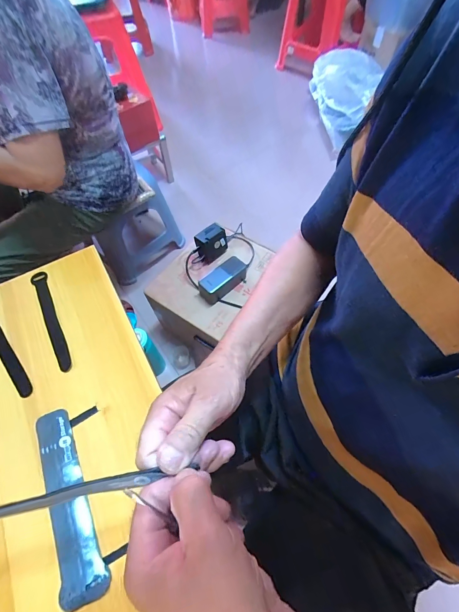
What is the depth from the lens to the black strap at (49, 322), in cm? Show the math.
Opposite edges: (37, 273), (66, 372)
True span parallel to the image plane ≈ 16.2 cm
Apparent span = √((66 - 37)² + (372 - 273)²) = 103 px
Focal length ≈ 300 px
Depth = focal length · true span / apparent span = 300 · 16.2 / 103 = 47.2 cm
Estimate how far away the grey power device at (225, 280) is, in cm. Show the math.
Opposite edges: (202, 297), (244, 262)
True span parallel to the image plane ≈ 14.1 cm
Apparent span = √((244 - 202)² + (297 - 262)²) = 55 px
Depth = focal length · true span / apparent span = 300 · 14.1 / 55 = 76.9 cm
